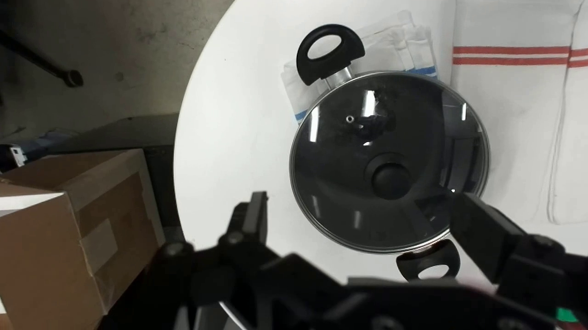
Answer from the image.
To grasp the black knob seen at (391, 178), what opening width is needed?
1.7 in

